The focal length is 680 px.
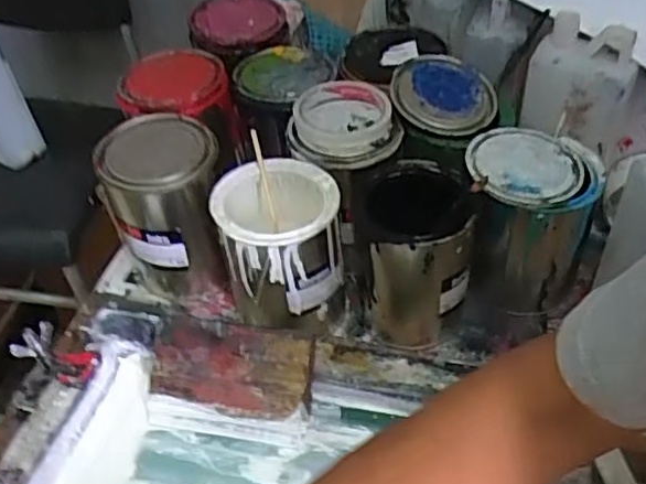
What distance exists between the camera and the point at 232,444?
1.882 feet

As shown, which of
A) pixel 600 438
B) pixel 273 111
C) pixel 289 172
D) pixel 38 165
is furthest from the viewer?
pixel 38 165

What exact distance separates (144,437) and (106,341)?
9.9 centimetres

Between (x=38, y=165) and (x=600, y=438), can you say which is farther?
(x=38, y=165)

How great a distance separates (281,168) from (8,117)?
1.889 feet

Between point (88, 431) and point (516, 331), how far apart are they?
40.8 centimetres

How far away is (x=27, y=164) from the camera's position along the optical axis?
1.081 m

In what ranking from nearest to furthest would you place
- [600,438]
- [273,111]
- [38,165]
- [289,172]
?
[600,438] < [289,172] < [273,111] < [38,165]

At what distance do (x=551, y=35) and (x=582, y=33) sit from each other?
0.028 meters

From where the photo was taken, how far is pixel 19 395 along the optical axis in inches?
25.49

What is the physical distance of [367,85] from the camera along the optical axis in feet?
2.336

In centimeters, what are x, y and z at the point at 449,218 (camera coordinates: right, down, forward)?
(11.0, -1.7, 58.4)

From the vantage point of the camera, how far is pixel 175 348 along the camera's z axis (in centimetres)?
59.9

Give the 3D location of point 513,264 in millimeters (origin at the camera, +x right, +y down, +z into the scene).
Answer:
(196, 24, 685)

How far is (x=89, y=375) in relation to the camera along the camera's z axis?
60.7 cm

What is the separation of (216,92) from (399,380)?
34.0 centimetres

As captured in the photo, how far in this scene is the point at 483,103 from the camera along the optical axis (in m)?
0.684

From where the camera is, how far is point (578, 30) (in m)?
0.663

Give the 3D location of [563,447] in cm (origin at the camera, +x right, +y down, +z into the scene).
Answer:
(13.6, 11.6, 35.7)

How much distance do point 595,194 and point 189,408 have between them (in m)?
0.404

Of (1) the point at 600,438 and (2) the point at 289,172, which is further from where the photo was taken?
(2) the point at 289,172

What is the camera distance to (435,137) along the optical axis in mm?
654
